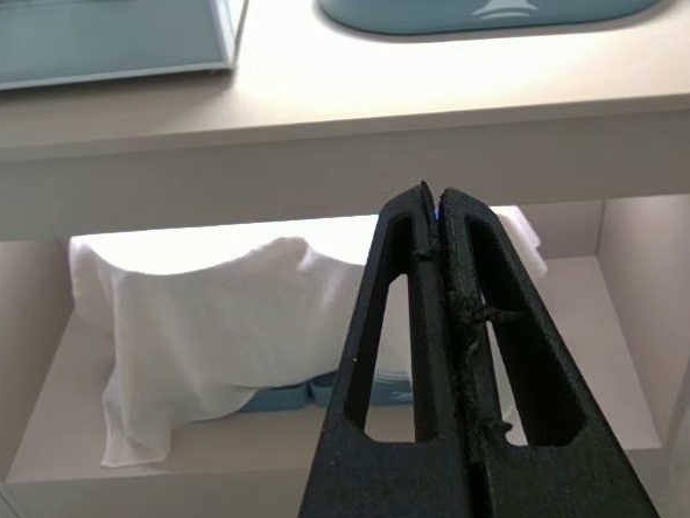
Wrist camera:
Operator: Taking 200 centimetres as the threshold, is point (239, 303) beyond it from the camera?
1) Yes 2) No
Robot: 2
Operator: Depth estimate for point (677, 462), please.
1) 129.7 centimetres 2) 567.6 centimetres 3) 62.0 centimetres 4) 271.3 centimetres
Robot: 1
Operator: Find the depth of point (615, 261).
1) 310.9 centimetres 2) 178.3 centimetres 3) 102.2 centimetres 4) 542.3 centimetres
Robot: 3
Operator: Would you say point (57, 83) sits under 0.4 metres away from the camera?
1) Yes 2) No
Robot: 2
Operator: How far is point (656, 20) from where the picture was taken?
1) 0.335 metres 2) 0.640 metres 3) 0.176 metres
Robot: 2
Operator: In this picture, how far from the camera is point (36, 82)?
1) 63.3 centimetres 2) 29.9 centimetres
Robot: 1
